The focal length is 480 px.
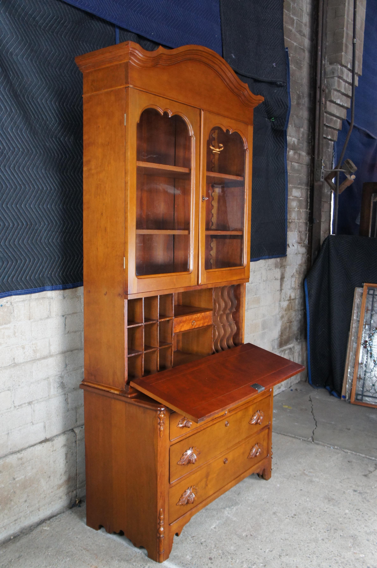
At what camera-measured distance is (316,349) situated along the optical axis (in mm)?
4598

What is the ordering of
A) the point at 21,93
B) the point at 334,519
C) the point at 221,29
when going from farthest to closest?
1. the point at 221,29
2. the point at 334,519
3. the point at 21,93

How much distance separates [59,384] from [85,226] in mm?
853

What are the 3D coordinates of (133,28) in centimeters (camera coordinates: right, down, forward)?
(-30, -138, 259)

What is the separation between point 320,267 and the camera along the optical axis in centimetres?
455

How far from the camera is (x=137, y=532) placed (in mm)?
2201

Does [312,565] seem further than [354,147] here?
No

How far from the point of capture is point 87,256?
2.21 m

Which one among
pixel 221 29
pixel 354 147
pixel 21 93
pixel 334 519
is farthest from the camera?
pixel 354 147

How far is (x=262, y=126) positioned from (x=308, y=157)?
925 mm

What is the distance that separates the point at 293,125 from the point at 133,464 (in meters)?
3.31

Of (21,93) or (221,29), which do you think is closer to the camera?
(21,93)

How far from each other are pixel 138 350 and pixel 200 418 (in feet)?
1.65

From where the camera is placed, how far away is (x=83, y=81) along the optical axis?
2172 mm

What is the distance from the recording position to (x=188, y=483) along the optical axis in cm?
226

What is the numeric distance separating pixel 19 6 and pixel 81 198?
0.87 meters

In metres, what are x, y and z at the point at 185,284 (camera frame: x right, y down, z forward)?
(-0.01, 0.00, 2.34)

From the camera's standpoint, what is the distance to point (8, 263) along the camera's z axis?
7.02 feet

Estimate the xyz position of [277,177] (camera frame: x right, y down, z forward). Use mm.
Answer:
(748, -900, 4051)

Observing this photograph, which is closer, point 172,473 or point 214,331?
point 172,473

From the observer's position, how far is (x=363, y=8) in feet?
15.3

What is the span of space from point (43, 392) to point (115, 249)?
0.87 meters

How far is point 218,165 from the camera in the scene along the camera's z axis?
2.53 m
